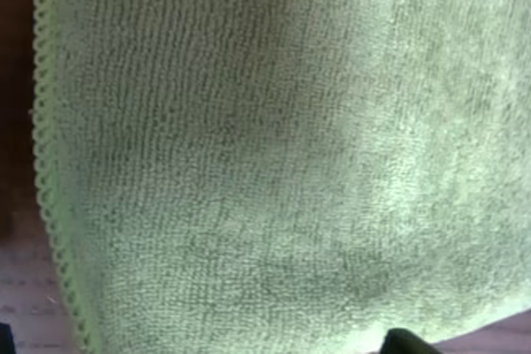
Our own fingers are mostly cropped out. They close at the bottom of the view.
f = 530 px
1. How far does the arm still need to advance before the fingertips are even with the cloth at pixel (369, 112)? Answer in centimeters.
approximately 7.2 cm
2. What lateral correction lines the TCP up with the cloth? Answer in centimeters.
5.2 cm to the right
